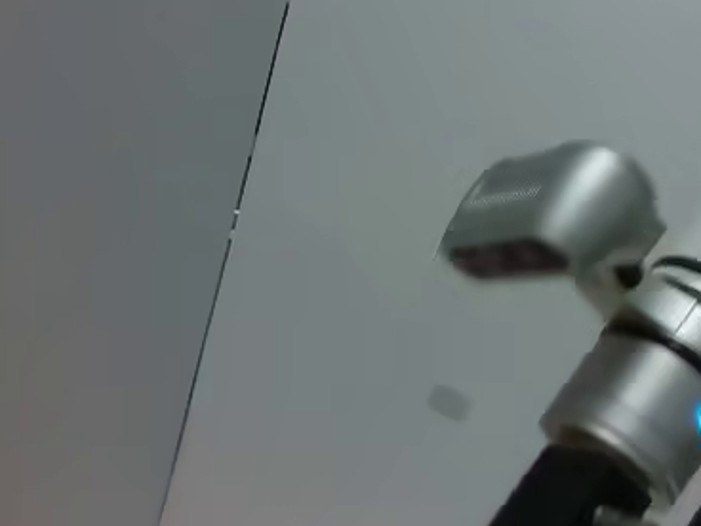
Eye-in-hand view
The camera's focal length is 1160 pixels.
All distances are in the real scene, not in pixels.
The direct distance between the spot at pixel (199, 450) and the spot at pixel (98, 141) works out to 0.300 metres.
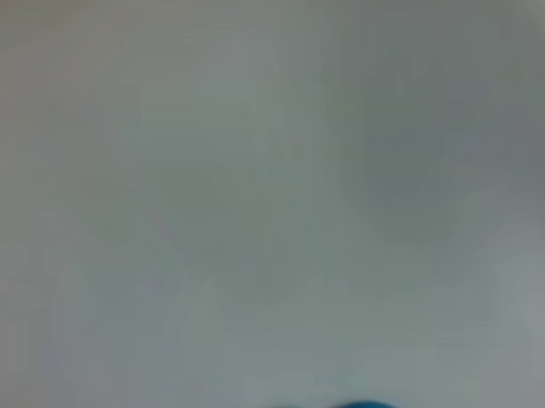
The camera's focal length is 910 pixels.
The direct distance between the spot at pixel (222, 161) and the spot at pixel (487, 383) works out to 0.083 metres.
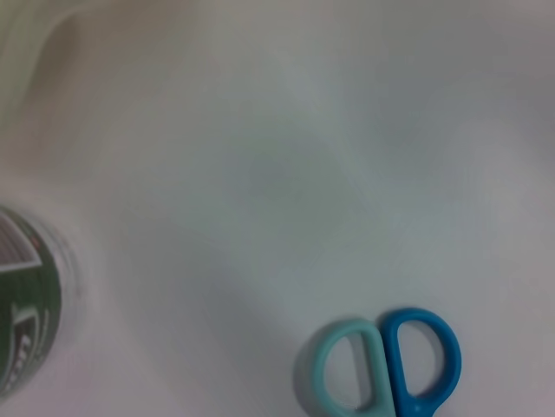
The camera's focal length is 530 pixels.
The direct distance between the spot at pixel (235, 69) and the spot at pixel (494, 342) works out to 0.131 metres.
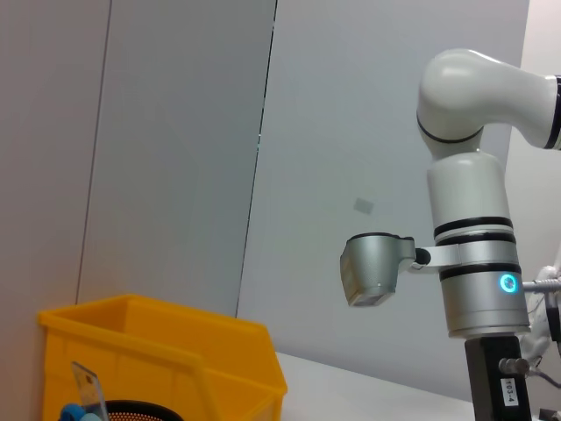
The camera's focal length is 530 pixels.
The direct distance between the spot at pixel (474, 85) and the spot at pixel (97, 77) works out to 0.365 metres.
